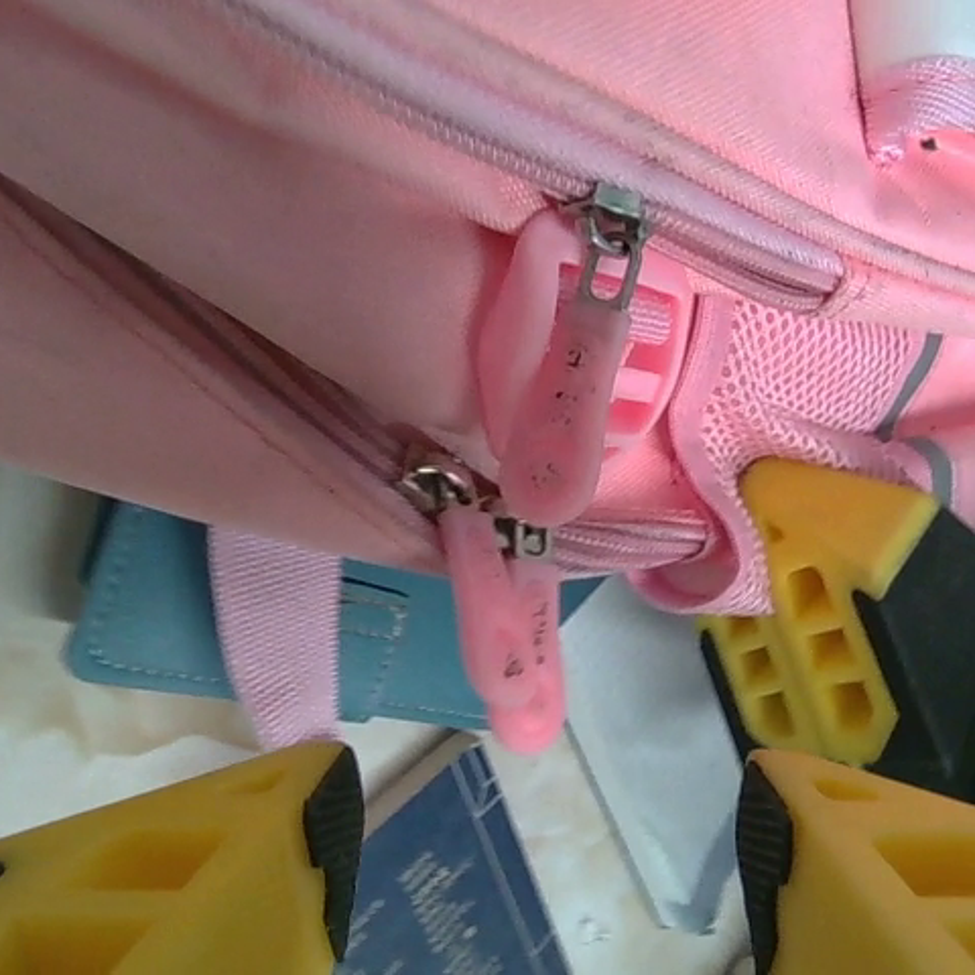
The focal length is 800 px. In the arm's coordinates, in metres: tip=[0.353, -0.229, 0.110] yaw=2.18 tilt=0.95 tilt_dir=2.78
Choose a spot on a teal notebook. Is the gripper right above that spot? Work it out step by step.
Teal notebook: at (171, 610)
Spot straight below the gripper: (228, 687)
Offset right in the image ~ -0.008 m
Offset up in the image ~ 0.014 m
Image right, in the arm's axes = (cos(yaw), sin(yaw)) = (cos(2.18), sin(2.18)) = (-0.572, 0.820)
Image up, in the arm's axes = (-sin(yaw), cos(yaw)) = (-0.820, -0.572)
Move = offset right * image right + offset up * image up = -0.008 * (-0.572, 0.820) + 0.014 * (-0.820, -0.572) = (-0.007, -0.015) m
Target = tip + move = (0.353, -0.229) + (-0.007, -0.015) = (0.346, -0.244) m
Length of the move = sqrt((-0.007)**2 + (-0.015)**2) = 0.017 m
Lined up (within 0.02 m)? 0.017 < 0.02, so yes
